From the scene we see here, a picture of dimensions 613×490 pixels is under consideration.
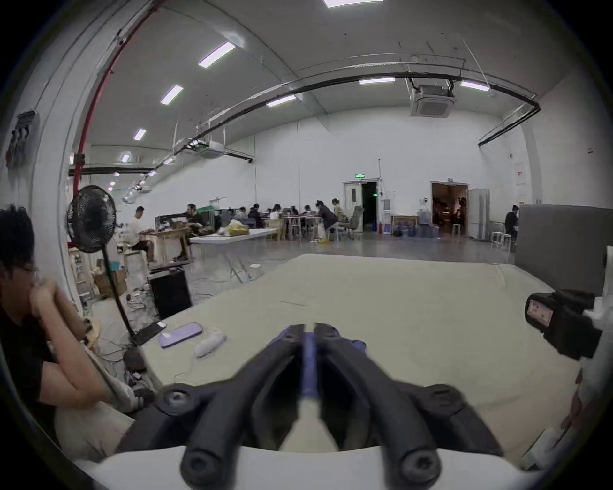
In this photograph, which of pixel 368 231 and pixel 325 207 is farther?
pixel 368 231

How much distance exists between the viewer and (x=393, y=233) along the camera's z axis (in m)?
6.016

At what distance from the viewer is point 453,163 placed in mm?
5001

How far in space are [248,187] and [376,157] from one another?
20.721 feet

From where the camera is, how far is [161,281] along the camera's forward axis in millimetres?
1201

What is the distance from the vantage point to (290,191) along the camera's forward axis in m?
7.985

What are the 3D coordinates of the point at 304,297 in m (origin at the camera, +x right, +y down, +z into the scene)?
(-0.010, 0.237, 0.802)

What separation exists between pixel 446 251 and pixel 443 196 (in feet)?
11.837

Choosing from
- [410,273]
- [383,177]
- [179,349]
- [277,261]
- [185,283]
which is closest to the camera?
[179,349]

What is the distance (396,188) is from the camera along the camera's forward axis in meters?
6.190

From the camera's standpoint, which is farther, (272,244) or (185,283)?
(272,244)

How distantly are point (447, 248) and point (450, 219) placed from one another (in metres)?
3.148

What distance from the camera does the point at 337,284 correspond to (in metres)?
0.945

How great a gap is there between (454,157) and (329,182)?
5304 millimetres

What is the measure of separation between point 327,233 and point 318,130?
4.961 metres

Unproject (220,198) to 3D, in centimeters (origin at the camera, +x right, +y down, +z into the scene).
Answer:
(-512.0, -276.7, 979.3)

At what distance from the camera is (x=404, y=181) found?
6007 mm

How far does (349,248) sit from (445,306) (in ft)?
12.769

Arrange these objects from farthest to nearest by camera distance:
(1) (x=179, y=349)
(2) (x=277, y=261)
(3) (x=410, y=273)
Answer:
(2) (x=277, y=261) > (3) (x=410, y=273) > (1) (x=179, y=349)

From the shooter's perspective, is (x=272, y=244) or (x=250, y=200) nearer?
(x=272, y=244)

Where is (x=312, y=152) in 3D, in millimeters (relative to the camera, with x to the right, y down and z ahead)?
(240, -4034, 7238)

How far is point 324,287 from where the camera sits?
0.911 m

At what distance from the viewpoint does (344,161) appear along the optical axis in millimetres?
6793
